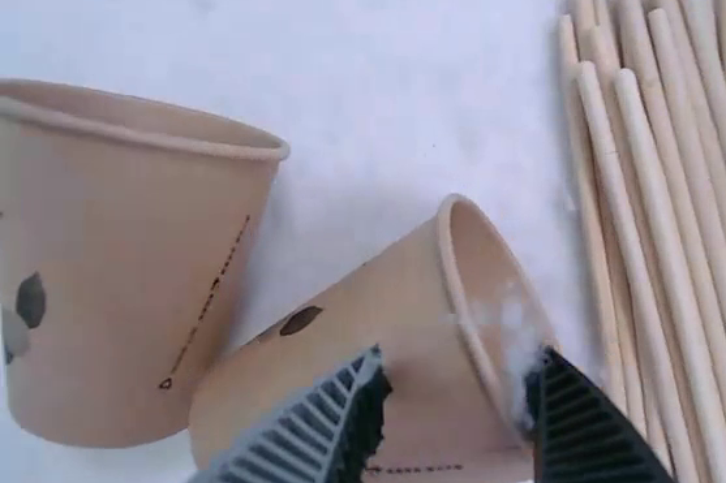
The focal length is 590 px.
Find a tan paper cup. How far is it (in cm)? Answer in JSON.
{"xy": [132, 197], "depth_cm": 12.7}
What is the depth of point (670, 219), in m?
0.164
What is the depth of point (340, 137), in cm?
18.0
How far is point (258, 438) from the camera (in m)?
0.102
